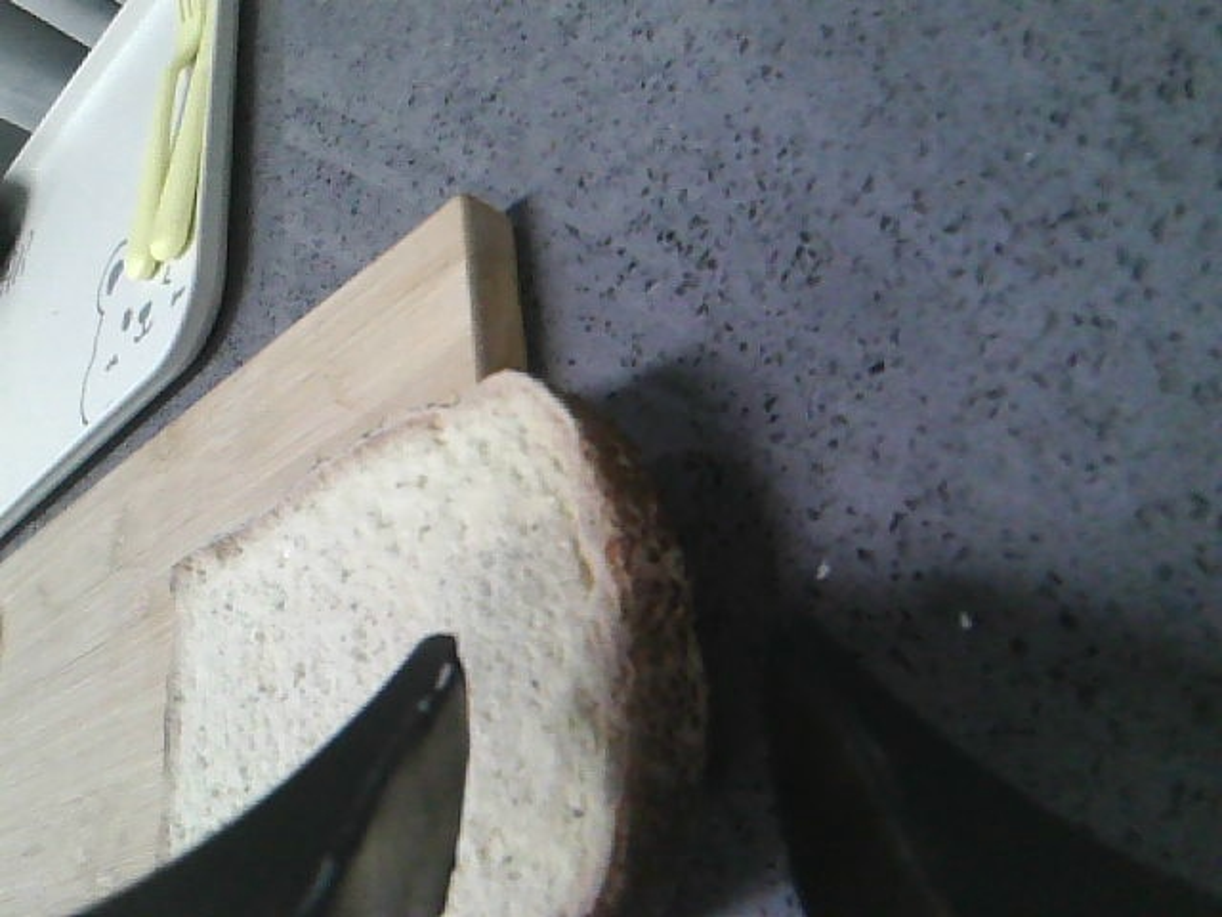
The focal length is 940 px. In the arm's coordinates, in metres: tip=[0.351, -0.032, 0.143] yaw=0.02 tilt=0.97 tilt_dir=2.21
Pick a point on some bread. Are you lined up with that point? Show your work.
Bread: pixel (493, 524)
Spot straight below the gripper: (811, 716)
Error right in the picture ≈ -0.038 m
Error up in the picture ≈ 0.033 m
Picture right, in the arm's axes = (cos(yaw), sin(yaw)) = (cos(0.02), sin(0.02)) = (1.000, 0.020)
Picture up, in the arm's axes = (-sin(yaw), cos(yaw)) = (-0.020, 1.000)
Move = error right × picture right + error up × picture up = -0.038 × (1.000, 0.020) + 0.033 × (-0.020, 1.000) = (-0.039, 0.032) m
Goal = tip + move = (0.351, -0.032) + (-0.039, 0.032) = (0.312, 0.000) m
Distance to move = √((-0.039)² + 0.032²) = 0.050 m
Lined up (within 0.02 m)? 0.050 ≥ 0.02, so no
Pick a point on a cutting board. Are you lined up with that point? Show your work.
Cutting board: pixel (426, 319)
Spot straight below the gripper: (811, 716)
Error right in the picture ≈ -0.081 m
Error up in the picture ≈ 0.095 m
Picture right, in the arm's axes = (cos(yaw), sin(yaw)) = (cos(0.02), sin(0.02)) = (1.000, 0.020)
Picture up, in the arm's axes = (-sin(yaw), cos(yaw)) = (-0.020, 1.000)
Move = error right × picture right + error up × picture up = -0.081 × (1.000, 0.020) + 0.095 × (-0.020, 1.000) = (-0.083, 0.093) m
Goal = tip + move = (0.351, -0.032) + (-0.083, 0.093) = (0.268, 0.061) m
Distance to move = √((-0.083)² + 0.093²) = 0.125 m
Lined up (within 0.02 m)? 0.125 ≥ 0.02, so no
